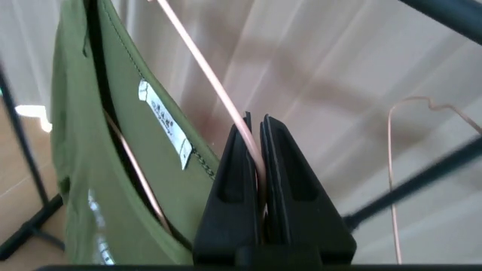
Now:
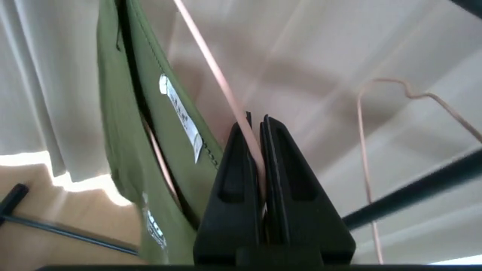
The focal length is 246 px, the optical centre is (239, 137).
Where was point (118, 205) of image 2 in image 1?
hidden
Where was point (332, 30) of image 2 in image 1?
[366, 54]
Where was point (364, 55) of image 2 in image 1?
[394, 77]
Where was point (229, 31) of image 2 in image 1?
[280, 51]
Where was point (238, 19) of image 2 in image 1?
[289, 42]
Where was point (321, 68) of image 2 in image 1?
[355, 87]
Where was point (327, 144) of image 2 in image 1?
[359, 161]
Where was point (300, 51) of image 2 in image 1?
[337, 71]
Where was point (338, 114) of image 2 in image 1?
[370, 132]
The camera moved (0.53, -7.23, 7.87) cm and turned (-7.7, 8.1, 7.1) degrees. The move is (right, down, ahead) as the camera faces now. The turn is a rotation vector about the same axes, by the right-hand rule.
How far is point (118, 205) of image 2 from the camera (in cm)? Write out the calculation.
In image 1: hidden, so can't triangulate
Depth ≈ 95.4 cm
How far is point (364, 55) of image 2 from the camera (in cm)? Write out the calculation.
In image 1: (394, 77)
Lens distortion: small
Without the rotation = (394, 77) rotated by (7.7, -8.1, -7.1) degrees = (345, 30)
Shift in y = 30 - 55 = -25 px
Pixels from centre = 30 - 137 = -107 px
Depth = (focal length * move down - pixels from centre * move ahead) / shift = (246 * (-7.23) - (-107) * 7.87) / (-25) = (-1778.58 - (-842.09)) / (-25) = -936.49 / (-25) = 37.5 cm
